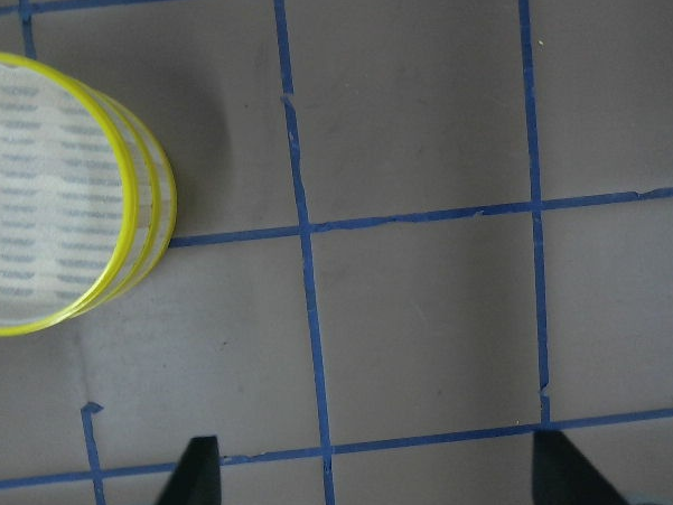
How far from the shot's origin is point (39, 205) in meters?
0.430

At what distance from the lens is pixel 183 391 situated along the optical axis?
1.763ft

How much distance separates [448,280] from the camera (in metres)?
0.534

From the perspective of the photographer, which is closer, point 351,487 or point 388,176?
point 388,176

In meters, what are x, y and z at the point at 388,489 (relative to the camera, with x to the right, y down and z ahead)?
(0.055, 0.255, 0.556)

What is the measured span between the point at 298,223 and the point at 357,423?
0.220m

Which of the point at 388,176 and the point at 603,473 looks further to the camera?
the point at 603,473

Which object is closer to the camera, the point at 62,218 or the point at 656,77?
the point at 62,218

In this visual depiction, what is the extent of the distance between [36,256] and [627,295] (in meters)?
0.565

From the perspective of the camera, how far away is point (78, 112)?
1.370 feet

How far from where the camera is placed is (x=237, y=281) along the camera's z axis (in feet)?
1.730

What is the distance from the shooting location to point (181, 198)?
517mm

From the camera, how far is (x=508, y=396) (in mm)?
549

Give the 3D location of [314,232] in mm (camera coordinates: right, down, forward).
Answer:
(-23, -20, 524)

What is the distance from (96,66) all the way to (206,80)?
0.105 meters

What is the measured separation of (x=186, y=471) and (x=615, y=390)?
550mm

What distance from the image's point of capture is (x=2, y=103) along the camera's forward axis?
41.5 centimetres

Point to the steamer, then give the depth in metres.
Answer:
(41, 190), 0.428 metres
